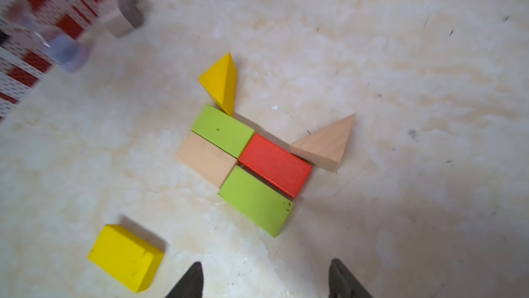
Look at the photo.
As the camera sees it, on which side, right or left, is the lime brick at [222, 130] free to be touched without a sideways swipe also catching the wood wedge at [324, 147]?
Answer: Left
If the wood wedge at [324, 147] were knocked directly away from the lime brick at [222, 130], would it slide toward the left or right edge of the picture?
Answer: Right
